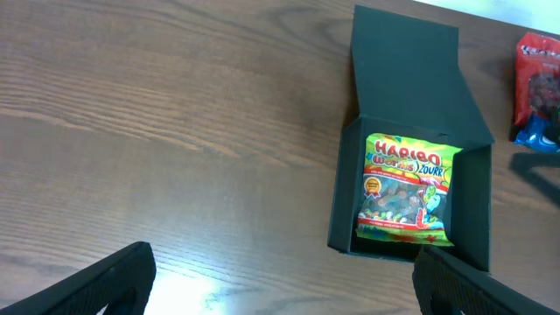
fingertips to the box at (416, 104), forward component along the tool axis only?
A) 34 cm
B) 94 cm
C) 56 cm
-> A)
Quick one: is the box leftward of the tool tip?
A) No
B) Yes
-> A)
